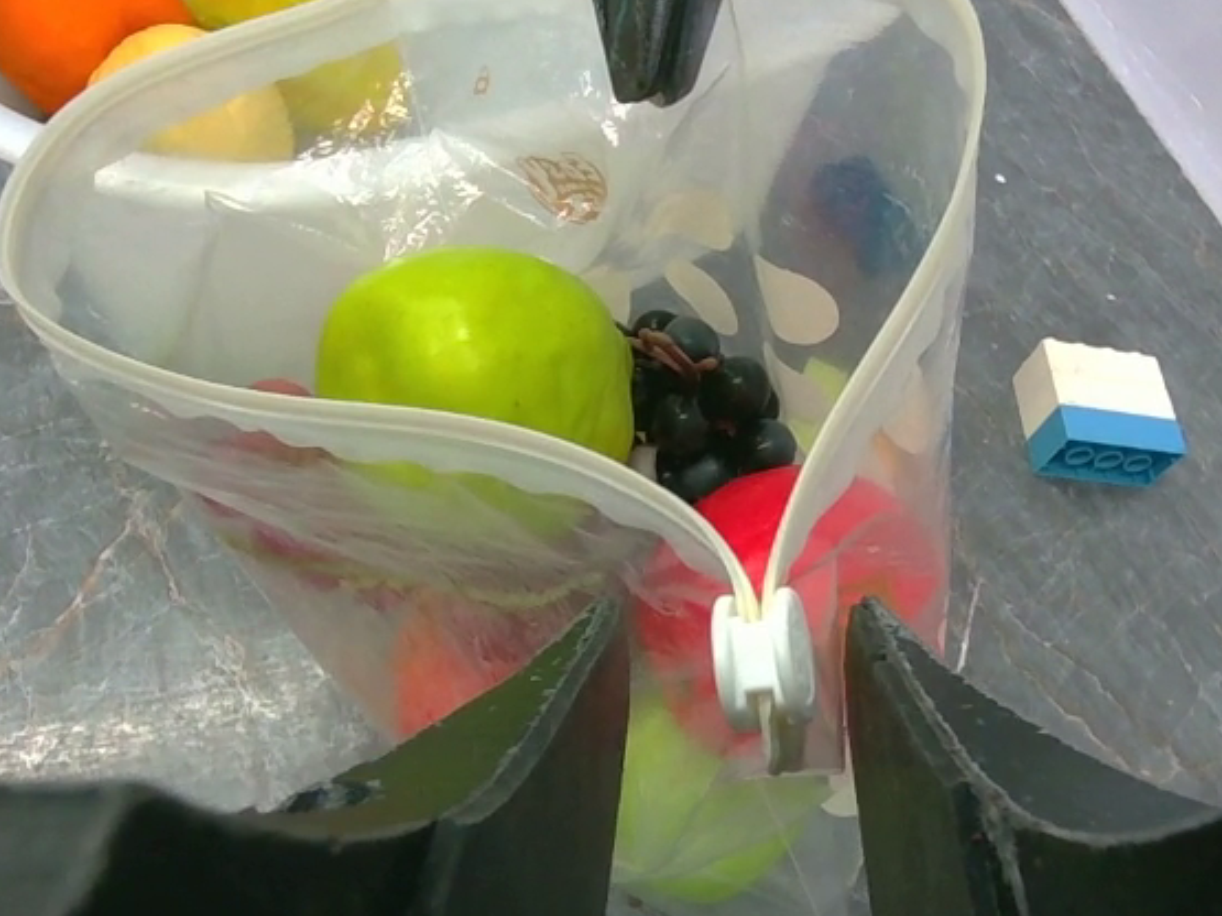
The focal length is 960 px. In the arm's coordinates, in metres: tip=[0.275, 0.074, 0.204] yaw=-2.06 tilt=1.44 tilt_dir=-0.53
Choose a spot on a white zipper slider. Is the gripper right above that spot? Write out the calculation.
White zipper slider: at (760, 648)
Where the gripper would land: (736, 614)
Offset right in the picture ≈ -0.002 m
Offset up in the picture ≈ -0.013 m
Picture right, in the arm's axes = (cos(yaw), sin(yaw)) = (cos(-2.06), sin(-2.06)) = (-0.470, -0.883)
Picture up, in the arm's axes = (-sin(yaw), cos(yaw)) = (0.883, -0.470)
Move = offset right * picture right + offset up * picture up = -0.002 * (-0.470, -0.883) + (-0.013) * (0.883, -0.470) = (-0.011, 0.008) m
Goal = tip + move = (0.275, 0.074) + (-0.011, 0.008) = (0.264, 0.082) m
Length of the move = sqrt((-0.011)^2 + 0.008^2) = 0.014 m
Lined up (within 0.02 m)? 0.014 < 0.02, so yes
